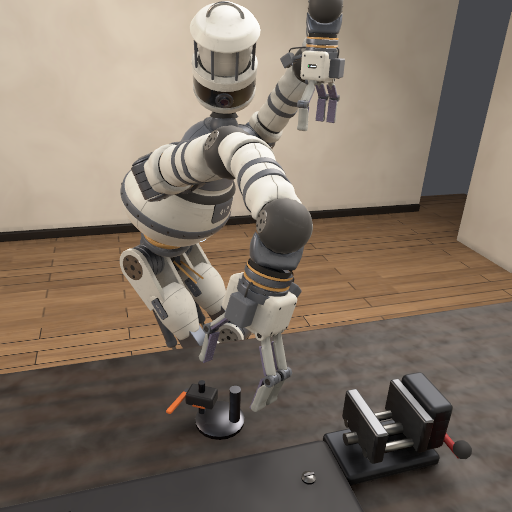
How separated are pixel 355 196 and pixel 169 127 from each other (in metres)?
1.464

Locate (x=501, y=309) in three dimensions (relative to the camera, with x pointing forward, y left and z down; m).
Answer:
(1.031, -0.527, 0.115)

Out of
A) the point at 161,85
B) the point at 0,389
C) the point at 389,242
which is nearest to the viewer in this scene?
the point at 0,389

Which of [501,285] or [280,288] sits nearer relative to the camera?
[280,288]

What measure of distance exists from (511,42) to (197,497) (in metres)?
3.030

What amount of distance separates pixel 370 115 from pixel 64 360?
253.1 centimetres

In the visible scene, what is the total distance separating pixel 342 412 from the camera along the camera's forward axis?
733 millimetres

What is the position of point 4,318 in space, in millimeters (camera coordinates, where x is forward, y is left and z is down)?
(2223, 1165, 290)

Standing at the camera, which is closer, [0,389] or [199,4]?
[0,389]

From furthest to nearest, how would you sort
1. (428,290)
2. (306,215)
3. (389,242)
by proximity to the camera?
(389,242) > (428,290) > (306,215)

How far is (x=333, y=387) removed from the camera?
0.783m

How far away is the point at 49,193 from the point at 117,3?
116.6cm

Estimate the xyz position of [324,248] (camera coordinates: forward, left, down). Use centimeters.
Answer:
(308.4, -44.0, -4.8)

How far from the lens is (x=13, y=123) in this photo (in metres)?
2.729

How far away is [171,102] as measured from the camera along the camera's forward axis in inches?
115.31

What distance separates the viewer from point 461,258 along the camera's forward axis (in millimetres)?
3032

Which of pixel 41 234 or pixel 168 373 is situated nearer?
pixel 168 373

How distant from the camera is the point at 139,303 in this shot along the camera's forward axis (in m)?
2.390

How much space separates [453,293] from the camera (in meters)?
2.615

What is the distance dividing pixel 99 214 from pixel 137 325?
1152mm

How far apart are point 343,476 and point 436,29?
336.3 centimetres

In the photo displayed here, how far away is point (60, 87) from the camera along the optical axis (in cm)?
272.1

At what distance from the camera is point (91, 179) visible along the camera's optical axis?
9.795 ft
